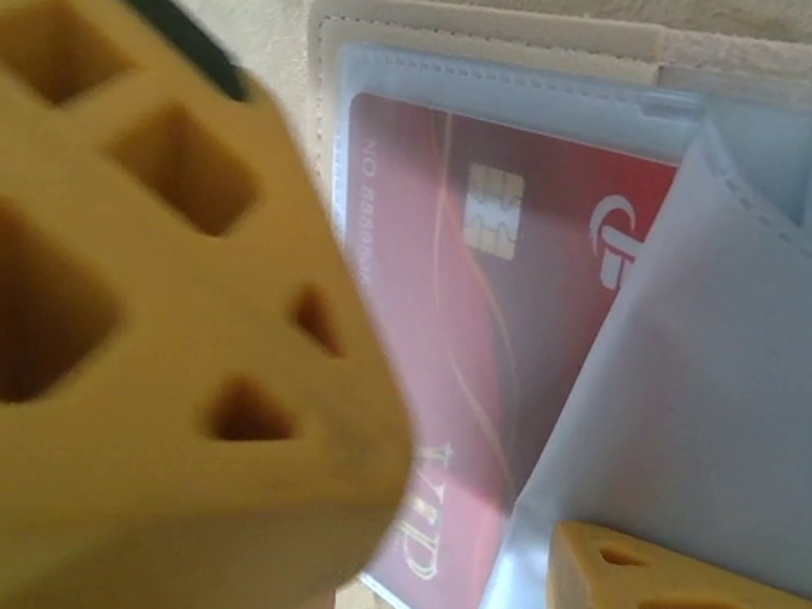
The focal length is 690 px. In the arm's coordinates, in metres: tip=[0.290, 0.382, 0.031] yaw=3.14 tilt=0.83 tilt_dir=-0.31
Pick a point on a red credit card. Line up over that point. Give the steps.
Red credit card: at (470, 331)
Where the gripper would land: (497, 524)
Offset right in the picture ≈ -0.007 m
Offset up in the picture ≈ 0.028 m
Picture right, in the arm's axes = (cos(yaw), sin(yaw)) = (cos(3.14), sin(3.14)) = (-1.000, 0.002)
Picture up, in the arm's axes = (-sin(yaw), cos(yaw)) = (-0.002, -1.000)
Move = offset right · picture right + offset up · picture up = -0.007 · (-1.000, 0.002) + 0.028 · (-0.002, -1.000) = (0.007, -0.028) m
Goal = tip + move = (0.290, 0.382) + (0.007, -0.028) = (0.297, 0.354) m
Distance to move = √(0.007² + (-0.028)²) = 0.029 m
Lined up before moving (within 0.02 m)? 0.029 ≥ 0.02, so no
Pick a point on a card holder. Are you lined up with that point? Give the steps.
Card holder: at (792, 399)
Where the gripper would land: (497, 524)
Offset right in the picture ≈ 0.038 m
Offset up in the picture ≈ 0.030 m
Picture right, in the arm's axes = (cos(yaw), sin(yaw)) = (cos(3.14), sin(3.14)) = (-1.000, 0.002)
Picture up, in the arm's axes = (-sin(yaw), cos(yaw)) = (-0.002, -1.000)
Move = offset right · picture right + offset up · picture up = 0.038 · (-1.000, 0.002) + 0.030 · (-0.002, -1.000) = (-0.038, -0.030) m
Goal = tip + move = (0.290, 0.382) + (-0.038, -0.030) = (0.252, 0.352) m
Distance to move = √((-0.038)² + (-0.030)²) = 0.048 m
Lined up (within 0.02 m)? 0.048 ≥ 0.02, so no
